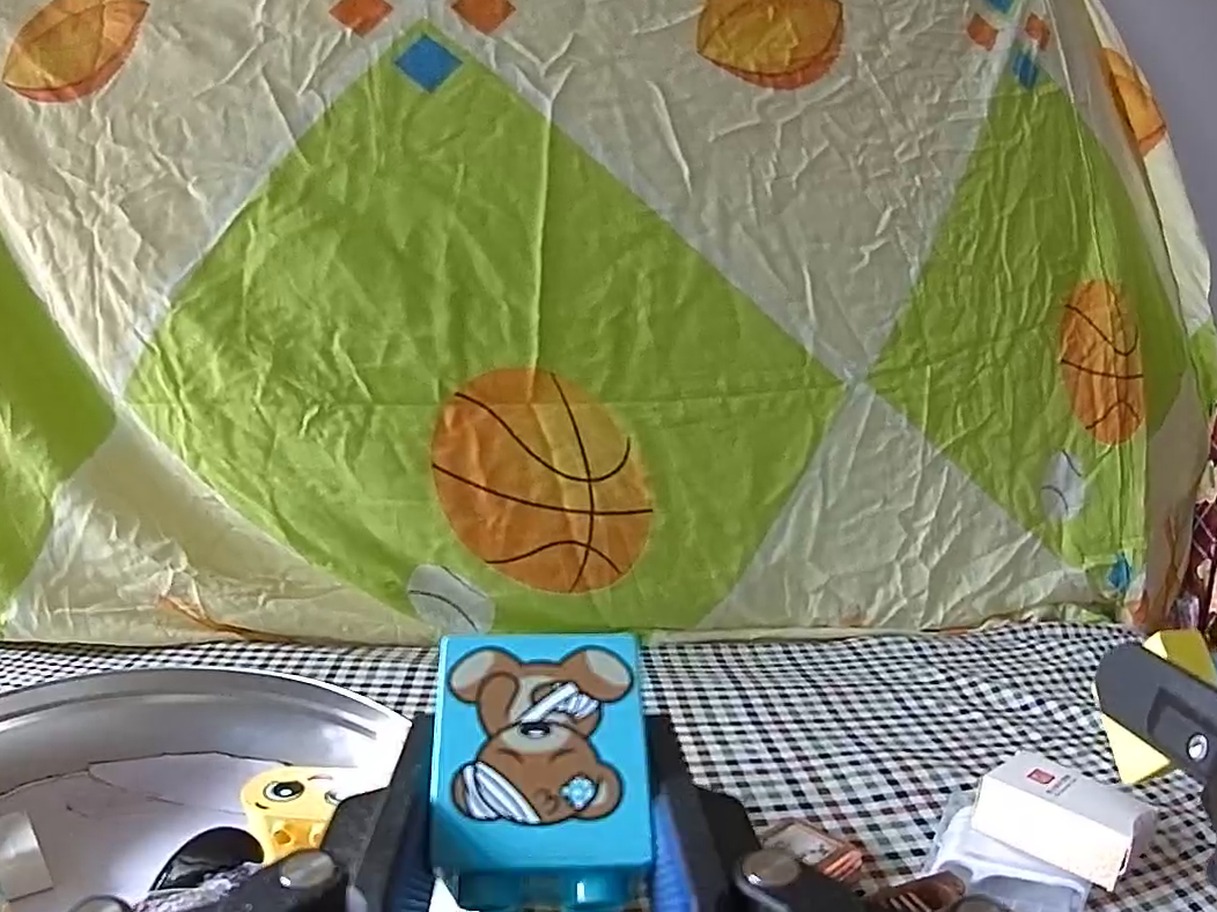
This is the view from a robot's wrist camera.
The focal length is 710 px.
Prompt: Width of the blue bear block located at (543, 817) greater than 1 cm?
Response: yep

